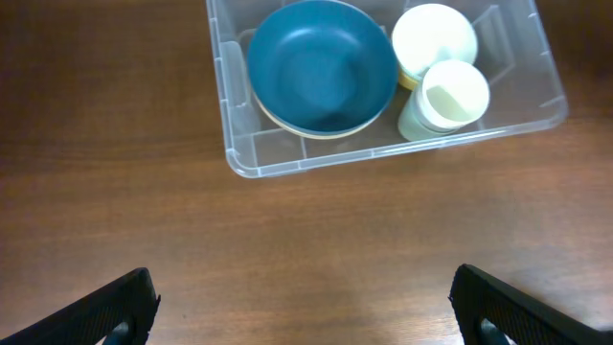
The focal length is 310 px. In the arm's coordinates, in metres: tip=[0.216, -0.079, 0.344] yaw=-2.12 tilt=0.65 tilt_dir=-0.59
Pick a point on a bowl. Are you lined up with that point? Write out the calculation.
Bowl: pixel (322, 62)
Going straight down, the gripper lands at: (296, 245)
Error right in the image ≈ 0.032 m
Error up in the image ≈ 0.269 m
Image right, in the arm's axes = (cos(yaw), sin(yaw)) = (cos(-2.12), sin(-2.12)) = (-0.522, -0.853)
Image up, in the arm's axes = (-sin(yaw), cos(yaw)) = (0.853, -0.522)
Move = error right · image right + error up · image up = 0.032 · (-0.522, -0.853) + 0.269 · (0.853, -0.522) = (0.213, -0.168) m
New position = tip + move = (0.216, -0.079) + (0.213, -0.168) = (0.429, -0.247) m
Distance to move = √(0.213² + (-0.168)²) = 0.271 m
Lined up (within 0.02 m)? 0.271 ≥ 0.02, so no
